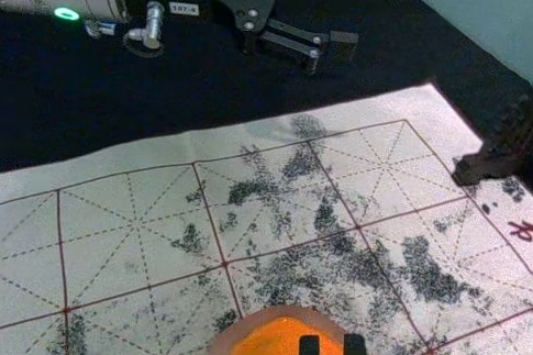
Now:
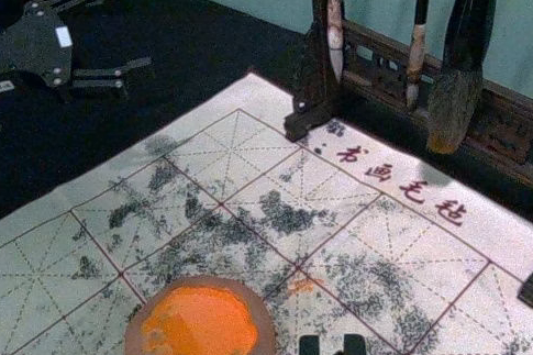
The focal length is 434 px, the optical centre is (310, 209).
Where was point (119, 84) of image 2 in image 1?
[314, 53]
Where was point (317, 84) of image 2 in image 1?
[521, 133]
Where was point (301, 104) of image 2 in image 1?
[491, 148]
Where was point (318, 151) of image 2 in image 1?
[486, 209]
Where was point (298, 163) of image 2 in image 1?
[459, 214]
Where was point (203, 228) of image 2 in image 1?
[331, 248]
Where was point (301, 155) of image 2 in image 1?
[465, 206]
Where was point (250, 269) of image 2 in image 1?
[371, 326]
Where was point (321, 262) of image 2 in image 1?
out of view
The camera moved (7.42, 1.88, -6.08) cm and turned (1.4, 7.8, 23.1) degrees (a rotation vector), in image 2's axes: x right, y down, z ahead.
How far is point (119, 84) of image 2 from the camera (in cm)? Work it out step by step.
Match in image 1: (314, 53)
Lens distortion: small
With the camera's turn undone = (314, 53) rotated by (-1.4, -7.8, -23.1) degrees = (196, 85)
Disparity in x = 196 - 119 = 77 px
Pixels from centre = 196 - 310 = -114 px
Depth = (focal length · move right - pixels from centre · move ahead) / disparity = (434 · 7.42 - (-114) · (-6.08)) / 77 = (3220.28 - 693.12) / 77 = 2527.16 / 77 = 32.8 cm
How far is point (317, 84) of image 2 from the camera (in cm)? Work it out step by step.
Match in image 1: (521, 133)
Lens distortion: small
With the camera's turn undone = (521, 133) rotated by (-1.4, -7.8, -23.1) degrees = (411, 86)
Disparity in x = 411 - 317 = 94 px
Pixels from centre = 411 - 310 = 101 px
Depth = (focal length · move right - pixels from centre · move ahead) / disparity = (434 · 7.42 - 101 · (-6.08)) / 94 = (3220.28 - (-614.08)) / 94 = 3834.36 / 94 = 40.8 cm
